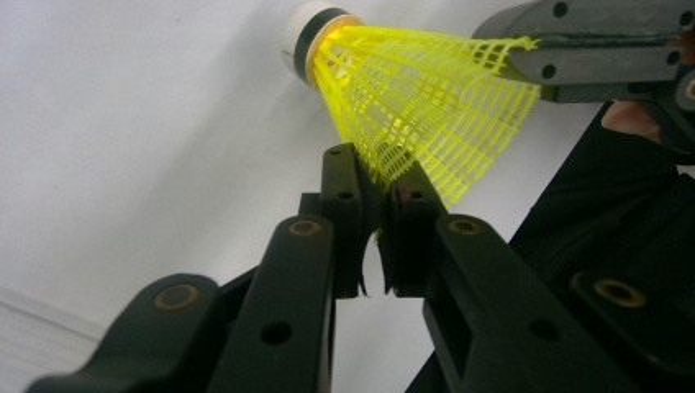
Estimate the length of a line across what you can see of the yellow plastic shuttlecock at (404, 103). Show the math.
True size ~ 4.2 cm
Edges: (390, 182), (417, 32)
Size in the image = sqrt((417 - 390)**2 + (182 - 32)**2) = 152 px
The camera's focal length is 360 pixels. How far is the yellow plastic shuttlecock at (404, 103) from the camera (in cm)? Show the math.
Depth = focal length * true size / size in the image = 360 * 4.2 / 152 = 9.9 cm
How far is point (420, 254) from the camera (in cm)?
8.6
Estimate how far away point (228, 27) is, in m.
0.143
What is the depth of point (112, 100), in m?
0.135
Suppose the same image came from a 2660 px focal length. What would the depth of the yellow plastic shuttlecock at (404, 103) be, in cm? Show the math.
Depth = focal length * true size / size in the image = 2660 * 4.2 / 152 = 73.5 cm
